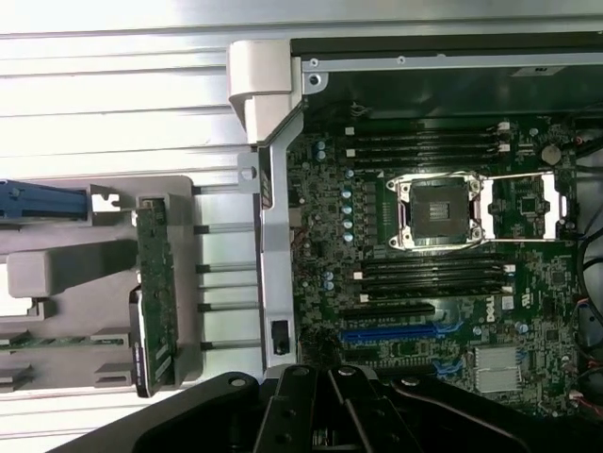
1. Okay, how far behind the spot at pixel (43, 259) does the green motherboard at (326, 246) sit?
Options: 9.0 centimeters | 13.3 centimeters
13.3 centimeters
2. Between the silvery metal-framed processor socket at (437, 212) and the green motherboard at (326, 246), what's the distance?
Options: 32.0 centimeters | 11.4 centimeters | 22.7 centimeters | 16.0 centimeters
11.4 centimeters
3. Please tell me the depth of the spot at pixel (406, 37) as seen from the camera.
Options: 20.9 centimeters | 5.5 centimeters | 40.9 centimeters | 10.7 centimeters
20.9 centimeters
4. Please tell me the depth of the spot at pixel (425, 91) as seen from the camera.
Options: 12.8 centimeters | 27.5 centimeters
27.5 centimeters
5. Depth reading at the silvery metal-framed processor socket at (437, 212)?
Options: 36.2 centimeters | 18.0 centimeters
36.2 centimeters
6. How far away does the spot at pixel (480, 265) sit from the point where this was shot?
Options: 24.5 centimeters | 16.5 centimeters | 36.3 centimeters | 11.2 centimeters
36.3 centimeters
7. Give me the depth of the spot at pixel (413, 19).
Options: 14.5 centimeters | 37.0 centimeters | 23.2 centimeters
37.0 centimeters
